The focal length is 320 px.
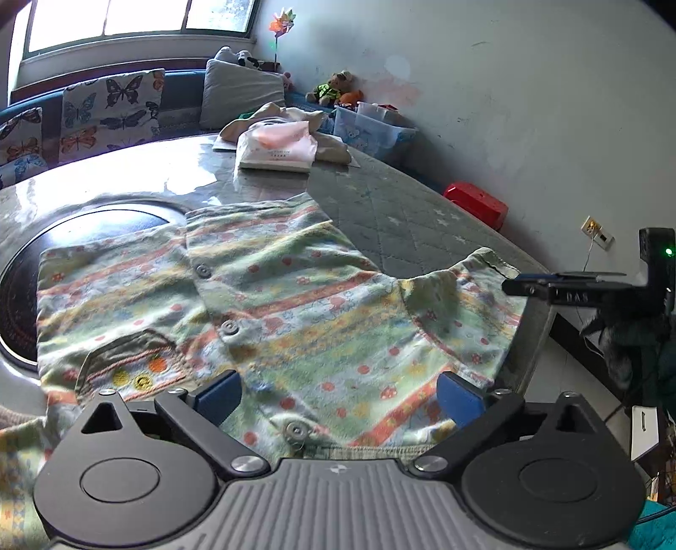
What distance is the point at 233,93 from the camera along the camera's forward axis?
1528mm

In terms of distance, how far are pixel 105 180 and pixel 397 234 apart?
43.3 cm

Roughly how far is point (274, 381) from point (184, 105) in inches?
76.51

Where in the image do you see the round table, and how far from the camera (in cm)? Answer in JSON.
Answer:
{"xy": [406, 212], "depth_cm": 46.9}

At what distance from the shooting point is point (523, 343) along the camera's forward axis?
303mm

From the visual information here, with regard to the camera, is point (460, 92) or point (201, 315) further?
point (460, 92)

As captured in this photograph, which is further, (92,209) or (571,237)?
(571,237)

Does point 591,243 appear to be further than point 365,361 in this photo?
Yes

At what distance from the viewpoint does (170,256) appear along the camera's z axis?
0.263 meters

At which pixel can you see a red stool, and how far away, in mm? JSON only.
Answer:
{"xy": [475, 203], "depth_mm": 1259}

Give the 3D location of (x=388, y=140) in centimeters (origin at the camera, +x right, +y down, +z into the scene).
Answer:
(24.9, -81.4, 147.4)

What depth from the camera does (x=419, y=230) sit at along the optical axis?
43.0 centimetres

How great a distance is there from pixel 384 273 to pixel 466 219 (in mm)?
293

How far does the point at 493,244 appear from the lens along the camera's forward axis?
48.3 centimetres

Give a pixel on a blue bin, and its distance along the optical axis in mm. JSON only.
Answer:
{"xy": [372, 131], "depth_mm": 1488}

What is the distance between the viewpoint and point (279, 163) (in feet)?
1.481

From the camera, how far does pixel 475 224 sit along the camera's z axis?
526mm

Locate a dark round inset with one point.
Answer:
(25, 288)

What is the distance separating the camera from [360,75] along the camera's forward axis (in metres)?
1.645

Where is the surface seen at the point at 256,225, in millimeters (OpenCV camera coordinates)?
(-90, -77, 325)

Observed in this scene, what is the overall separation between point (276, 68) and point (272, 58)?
0.459ft
